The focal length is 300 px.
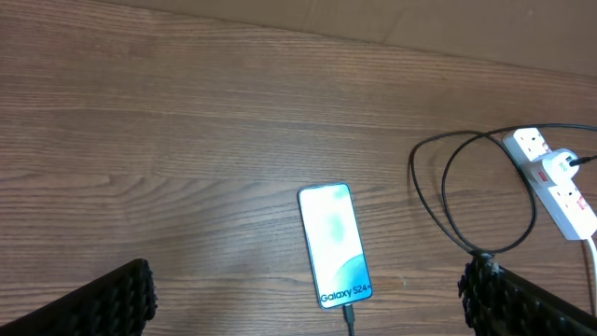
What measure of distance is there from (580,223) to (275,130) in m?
0.522

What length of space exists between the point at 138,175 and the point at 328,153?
0.257 metres

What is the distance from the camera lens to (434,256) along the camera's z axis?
44.6cm

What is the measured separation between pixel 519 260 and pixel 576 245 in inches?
5.14

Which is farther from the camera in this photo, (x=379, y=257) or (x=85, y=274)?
(x=379, y=257)

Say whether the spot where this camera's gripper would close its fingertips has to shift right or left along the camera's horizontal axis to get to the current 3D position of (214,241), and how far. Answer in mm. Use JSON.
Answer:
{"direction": "left", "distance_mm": 106}

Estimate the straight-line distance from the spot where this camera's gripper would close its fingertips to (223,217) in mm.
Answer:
311

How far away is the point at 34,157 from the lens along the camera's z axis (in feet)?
1.171

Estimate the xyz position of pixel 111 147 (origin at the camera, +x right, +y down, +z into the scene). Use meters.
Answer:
(-0.237, -0.027, 0.380)

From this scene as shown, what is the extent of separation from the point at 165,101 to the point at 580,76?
0.818 metres

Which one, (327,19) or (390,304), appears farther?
(327,19)

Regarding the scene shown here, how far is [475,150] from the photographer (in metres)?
0.516

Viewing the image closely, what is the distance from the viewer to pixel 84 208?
0.355 meters

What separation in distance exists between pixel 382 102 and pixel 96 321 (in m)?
0.487

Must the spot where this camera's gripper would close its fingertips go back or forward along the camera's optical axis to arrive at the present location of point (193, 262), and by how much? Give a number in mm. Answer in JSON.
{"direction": "forward", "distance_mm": 272}

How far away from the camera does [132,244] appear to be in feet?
1.172

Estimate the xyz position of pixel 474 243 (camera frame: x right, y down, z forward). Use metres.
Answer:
(0.271, 0.116, 0.468)

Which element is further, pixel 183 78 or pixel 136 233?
pixel 183 78

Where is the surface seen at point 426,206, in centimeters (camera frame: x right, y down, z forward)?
(18.3, 5.5, 43.6)

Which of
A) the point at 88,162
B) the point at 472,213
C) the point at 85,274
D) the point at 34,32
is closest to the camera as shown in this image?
the point at 85,274

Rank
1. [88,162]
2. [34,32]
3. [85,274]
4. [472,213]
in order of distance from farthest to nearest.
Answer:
[472,213] → [34,32] → [88,162] → [85,274]

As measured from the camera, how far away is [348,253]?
406mm

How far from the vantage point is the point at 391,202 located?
0.452 metres

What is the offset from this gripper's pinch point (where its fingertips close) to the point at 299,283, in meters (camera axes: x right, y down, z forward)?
(0.001, 0.114, 0.295)

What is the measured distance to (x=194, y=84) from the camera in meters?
0.428

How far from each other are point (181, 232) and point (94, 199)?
109mm

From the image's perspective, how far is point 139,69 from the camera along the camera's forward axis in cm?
41.5
